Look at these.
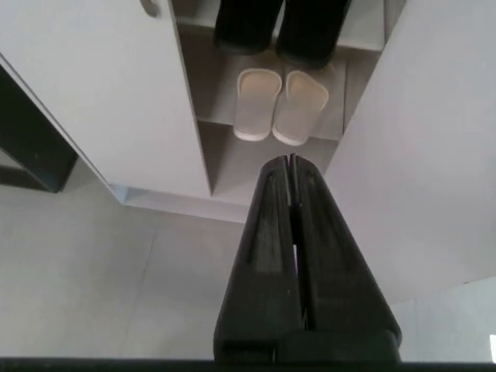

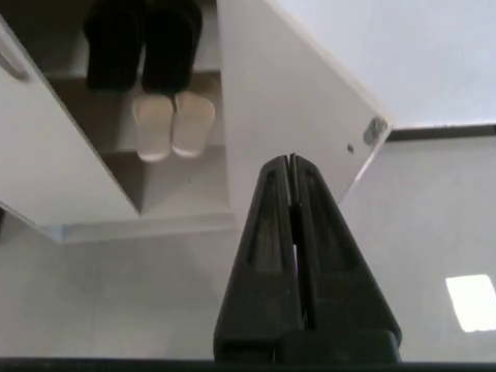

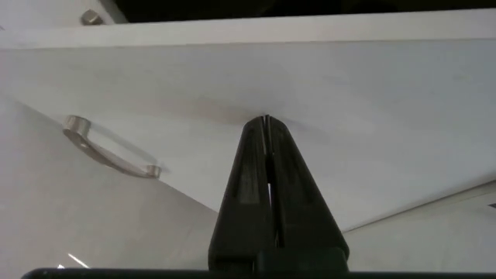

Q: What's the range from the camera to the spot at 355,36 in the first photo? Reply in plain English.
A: The camera is 46.1 cm from the spot at 355,36 in the first photo.
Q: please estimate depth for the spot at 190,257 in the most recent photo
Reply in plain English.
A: Estimated at 82.3 cm.
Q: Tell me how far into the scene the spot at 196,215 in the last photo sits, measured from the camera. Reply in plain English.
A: It's 86.9 cm away.
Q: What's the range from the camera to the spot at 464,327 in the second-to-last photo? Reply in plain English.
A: Looks like 100.7 cm.
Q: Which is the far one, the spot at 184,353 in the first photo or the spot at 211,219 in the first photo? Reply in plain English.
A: The farther one is the spot at 211,219 in the first photo.
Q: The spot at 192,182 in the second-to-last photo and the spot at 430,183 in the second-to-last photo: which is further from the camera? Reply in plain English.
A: The spot at 430,183 in the second-to-last photo, by depth.
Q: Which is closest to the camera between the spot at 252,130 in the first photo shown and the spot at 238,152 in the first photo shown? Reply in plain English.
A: The nearer one is the spot at 252,130 in the first photo shown.
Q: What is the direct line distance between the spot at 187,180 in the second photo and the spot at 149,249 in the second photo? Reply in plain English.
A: Somewhere around 24.9 cm.
